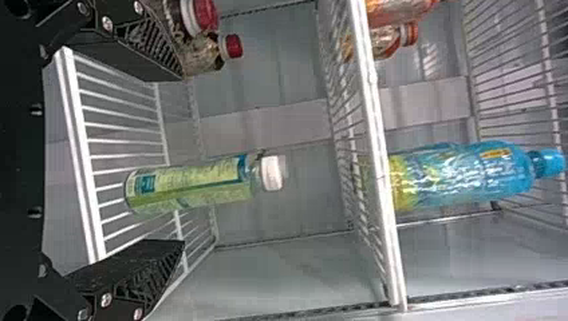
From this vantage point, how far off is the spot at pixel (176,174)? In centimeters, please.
Maybe 32.9 centimeters.
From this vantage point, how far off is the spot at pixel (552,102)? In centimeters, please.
Maybe 39.8 centimeters.
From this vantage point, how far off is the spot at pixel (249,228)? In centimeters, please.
Maybe 63.1 centimeters.
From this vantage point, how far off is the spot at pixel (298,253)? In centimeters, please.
Maybe 50.4 centimeters.
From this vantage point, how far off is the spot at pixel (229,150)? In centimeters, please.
Maybe 61.3 centimeters.
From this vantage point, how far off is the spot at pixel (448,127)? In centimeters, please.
Maybe 59.6 centimeters.
